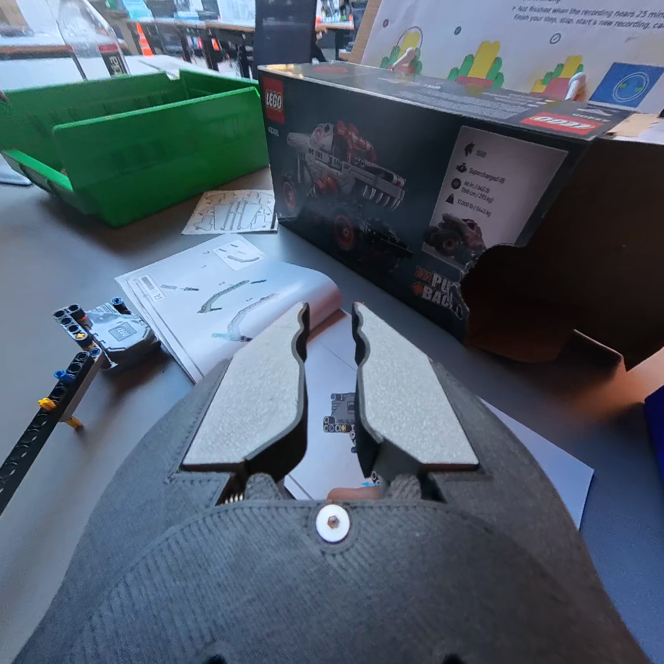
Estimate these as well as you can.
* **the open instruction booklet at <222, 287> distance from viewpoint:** 0.260 m
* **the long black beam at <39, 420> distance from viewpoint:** 0.150 m
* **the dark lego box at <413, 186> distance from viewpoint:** 0.190 m
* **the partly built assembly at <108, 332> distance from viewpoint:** 0.193 m
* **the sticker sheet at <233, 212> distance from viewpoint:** 0.365 m
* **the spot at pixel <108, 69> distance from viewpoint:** 0.428 m
